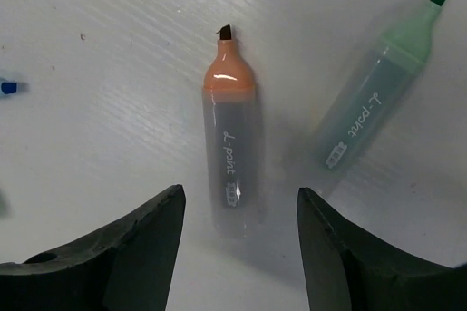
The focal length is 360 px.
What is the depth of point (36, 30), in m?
0.162
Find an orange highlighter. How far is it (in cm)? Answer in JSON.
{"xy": [229, 83], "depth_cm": 15.3}
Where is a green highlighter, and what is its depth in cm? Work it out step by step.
Location: (399, 55)
Edge pixels: (358, 67), (399, 98)
Span in the image = sqrt((399 - 358)**2 + (98 - 67)**2) = 51 px
Physical span ~ 2.2 cm
Depth = focal length * physical span / span in the image = 360 * 2.2 / 51 = 15.5 cm
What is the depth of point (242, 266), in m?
0.204
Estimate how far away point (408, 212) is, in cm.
18.3
